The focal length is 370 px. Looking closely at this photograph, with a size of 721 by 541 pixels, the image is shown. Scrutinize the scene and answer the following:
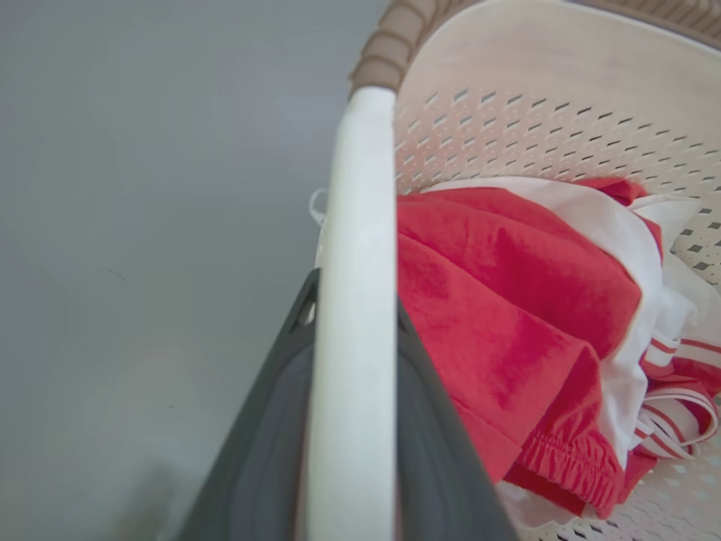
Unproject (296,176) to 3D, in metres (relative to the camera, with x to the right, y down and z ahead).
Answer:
(-0.049, -0.072, 0.278)

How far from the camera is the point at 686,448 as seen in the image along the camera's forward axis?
0.697 feet

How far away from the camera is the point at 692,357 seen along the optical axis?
0.220m

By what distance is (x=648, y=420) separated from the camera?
8.08 inches

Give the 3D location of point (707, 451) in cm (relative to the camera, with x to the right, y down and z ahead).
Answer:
(19.5, 10.2, 21.1)

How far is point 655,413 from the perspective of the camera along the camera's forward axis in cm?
20.9

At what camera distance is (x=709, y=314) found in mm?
220

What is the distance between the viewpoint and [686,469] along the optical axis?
21.0 cm

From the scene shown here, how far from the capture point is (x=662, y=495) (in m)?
0.204

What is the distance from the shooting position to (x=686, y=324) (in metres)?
0.216

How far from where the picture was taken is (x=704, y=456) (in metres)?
0.210
